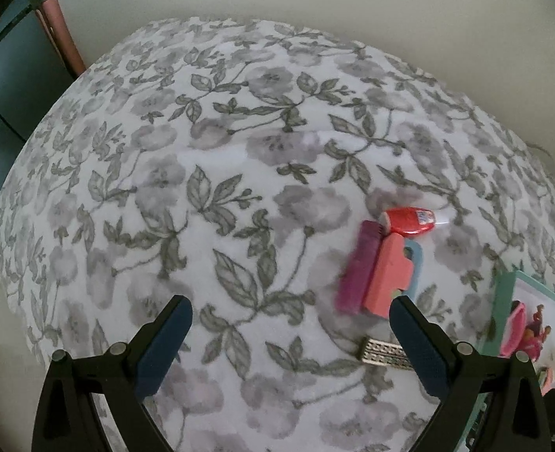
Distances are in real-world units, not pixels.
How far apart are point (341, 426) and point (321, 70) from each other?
418 millimetres

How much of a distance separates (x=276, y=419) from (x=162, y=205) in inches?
8.90

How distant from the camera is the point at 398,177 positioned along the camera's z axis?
0.224 meters

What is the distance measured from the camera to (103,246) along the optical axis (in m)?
0.210

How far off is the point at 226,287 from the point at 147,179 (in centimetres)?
14.7

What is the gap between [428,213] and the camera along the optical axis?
0.635ft

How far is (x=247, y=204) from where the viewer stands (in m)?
0.220

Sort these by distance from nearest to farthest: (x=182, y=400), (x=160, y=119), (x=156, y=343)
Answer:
(x=156, y=343), (x=182, y=400), (x=160, y=119)

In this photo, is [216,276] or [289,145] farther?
[289,145]

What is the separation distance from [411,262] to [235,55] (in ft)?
1.225

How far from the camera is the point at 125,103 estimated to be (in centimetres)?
28.7

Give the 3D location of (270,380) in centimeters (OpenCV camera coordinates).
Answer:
(-0.7, 12.6, 16.9)

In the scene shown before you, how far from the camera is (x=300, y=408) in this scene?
6.27 inches

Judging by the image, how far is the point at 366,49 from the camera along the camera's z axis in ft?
1.021

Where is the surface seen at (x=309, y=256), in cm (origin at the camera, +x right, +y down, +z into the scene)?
(2.7, 2.6, 20.3)

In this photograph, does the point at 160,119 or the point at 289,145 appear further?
the point at 160,119

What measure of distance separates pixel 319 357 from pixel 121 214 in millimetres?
241

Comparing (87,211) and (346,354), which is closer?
(346,354)

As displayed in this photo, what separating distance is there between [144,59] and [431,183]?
0.529 m

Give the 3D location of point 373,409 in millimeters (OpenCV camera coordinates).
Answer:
(82, 162, 154)

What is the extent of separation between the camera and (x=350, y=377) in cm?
16.7

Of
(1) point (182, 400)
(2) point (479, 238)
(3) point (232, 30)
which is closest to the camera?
(1) point (182, 400)

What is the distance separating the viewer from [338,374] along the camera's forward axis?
16.9 cm
